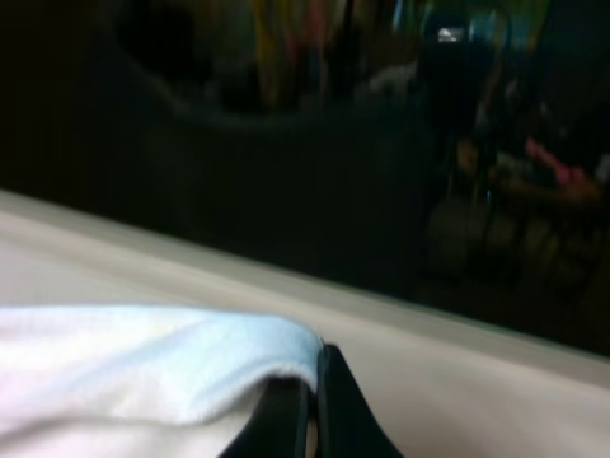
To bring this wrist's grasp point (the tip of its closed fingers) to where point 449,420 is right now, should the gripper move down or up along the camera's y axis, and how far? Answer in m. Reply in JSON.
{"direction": "down", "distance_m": 0.125}

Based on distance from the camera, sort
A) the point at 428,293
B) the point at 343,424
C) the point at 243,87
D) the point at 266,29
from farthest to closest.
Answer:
the point at 428,293
the point at 243,87
the point at 266,29
the point at 343,424

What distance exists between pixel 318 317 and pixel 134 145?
0.227m

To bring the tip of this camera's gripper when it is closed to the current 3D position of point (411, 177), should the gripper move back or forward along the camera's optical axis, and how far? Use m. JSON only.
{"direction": "forward", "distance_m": 0.224}

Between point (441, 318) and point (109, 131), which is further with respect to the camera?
point (109, 131)

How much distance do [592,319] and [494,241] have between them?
10.4 centimetres

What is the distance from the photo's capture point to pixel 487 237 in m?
0.321

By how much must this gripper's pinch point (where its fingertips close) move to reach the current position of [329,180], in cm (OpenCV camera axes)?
(1.9, -7.5, 24.5)

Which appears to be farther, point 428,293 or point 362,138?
point 428,293

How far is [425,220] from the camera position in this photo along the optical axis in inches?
12.99

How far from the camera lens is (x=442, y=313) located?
0.352 meters

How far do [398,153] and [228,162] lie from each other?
145 millimetres

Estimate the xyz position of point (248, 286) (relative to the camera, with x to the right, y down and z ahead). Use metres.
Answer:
(-0.050, 0.051, 0.368)

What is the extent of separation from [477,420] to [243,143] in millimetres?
298

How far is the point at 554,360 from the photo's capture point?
319 mm

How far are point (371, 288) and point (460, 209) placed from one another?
104 mm

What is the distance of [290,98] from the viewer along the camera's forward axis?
1.048 ft

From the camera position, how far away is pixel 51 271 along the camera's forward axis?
1.364 ft

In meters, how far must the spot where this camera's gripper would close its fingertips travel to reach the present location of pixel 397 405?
0.290

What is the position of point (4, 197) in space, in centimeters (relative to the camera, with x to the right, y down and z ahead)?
(-32.5, -3.4, 44.8)

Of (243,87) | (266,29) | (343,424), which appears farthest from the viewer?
(243,87)

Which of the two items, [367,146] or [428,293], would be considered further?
[428,293]

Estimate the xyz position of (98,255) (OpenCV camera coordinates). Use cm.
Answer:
(-19.8, 2.5, 39.8)

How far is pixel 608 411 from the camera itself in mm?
298

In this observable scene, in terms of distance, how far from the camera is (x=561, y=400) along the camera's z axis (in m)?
0.306

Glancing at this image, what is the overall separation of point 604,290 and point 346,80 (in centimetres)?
25.6

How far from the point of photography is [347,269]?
36.7 cm
